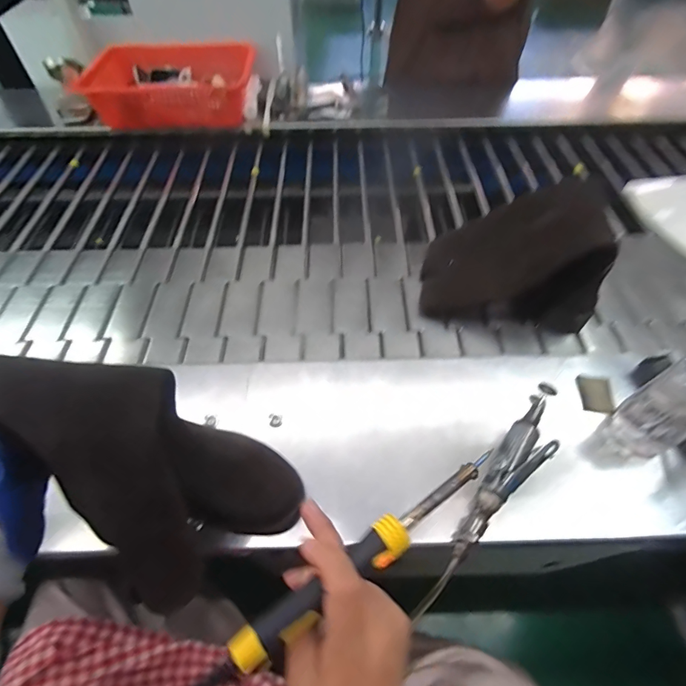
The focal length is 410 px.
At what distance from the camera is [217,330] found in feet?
2.280

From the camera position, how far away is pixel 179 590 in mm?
408

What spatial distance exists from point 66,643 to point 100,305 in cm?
51.7

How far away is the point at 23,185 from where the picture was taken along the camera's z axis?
3.417 ft

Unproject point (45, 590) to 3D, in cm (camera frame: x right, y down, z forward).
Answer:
(-40.4, 33.6, 55.6)

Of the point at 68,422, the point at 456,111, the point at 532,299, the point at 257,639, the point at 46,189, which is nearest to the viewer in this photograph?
the point at 257,639

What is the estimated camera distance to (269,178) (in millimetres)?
1147

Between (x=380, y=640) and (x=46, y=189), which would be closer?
(x=380, y=640)

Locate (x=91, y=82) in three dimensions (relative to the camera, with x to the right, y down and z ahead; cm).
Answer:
(-64.1, -66.4, 104.3)

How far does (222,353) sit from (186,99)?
0.743 metres

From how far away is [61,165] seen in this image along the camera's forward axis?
42.58 inches

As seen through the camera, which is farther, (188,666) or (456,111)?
(456,111)

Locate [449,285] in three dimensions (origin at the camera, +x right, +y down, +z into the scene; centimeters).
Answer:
(18.5, -10.0, 71.0)

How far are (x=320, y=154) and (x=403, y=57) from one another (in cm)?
33.5

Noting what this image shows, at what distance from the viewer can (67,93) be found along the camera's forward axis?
3.611 feet

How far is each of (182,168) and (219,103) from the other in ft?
0.608

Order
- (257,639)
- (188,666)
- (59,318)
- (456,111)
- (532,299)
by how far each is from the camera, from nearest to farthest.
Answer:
(257,639), (188,666), (532,299), (59,318), (456,111)

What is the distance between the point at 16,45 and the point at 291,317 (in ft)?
4.146

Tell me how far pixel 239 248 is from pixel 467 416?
22.05 inches

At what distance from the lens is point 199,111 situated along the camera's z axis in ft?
3.427

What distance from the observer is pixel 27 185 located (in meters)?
1.040

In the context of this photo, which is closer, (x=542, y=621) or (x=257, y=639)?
(x=257, y=639)

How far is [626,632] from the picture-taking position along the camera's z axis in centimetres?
101.3
